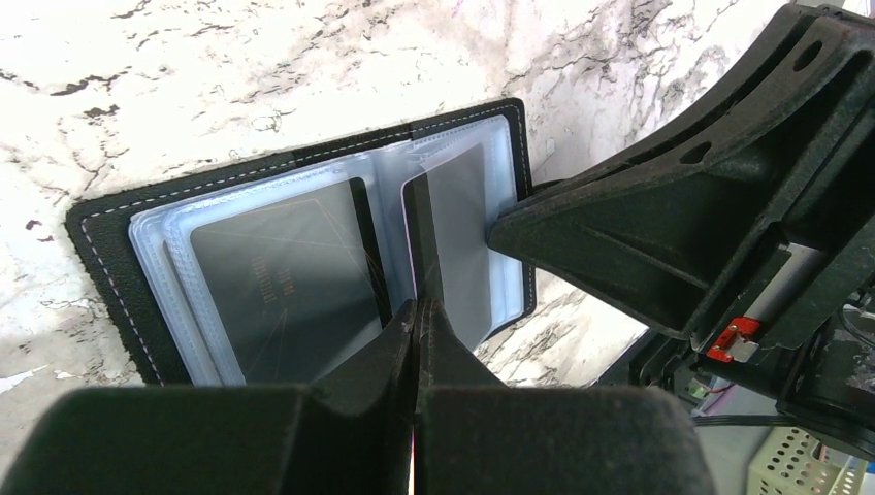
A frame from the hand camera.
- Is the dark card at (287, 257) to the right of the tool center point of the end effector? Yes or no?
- No.
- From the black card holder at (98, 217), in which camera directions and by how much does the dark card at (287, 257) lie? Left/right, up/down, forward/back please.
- Right 1.4 inches, down 0.4 inches and forward 1.1 inches.
